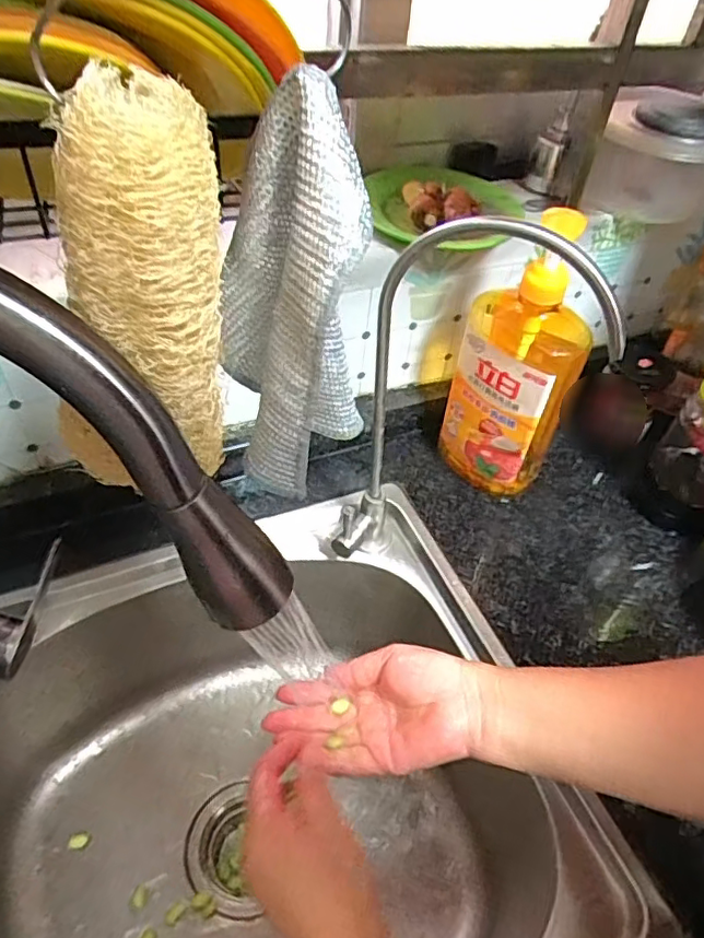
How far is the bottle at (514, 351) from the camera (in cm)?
55.6
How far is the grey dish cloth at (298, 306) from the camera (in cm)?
27.2
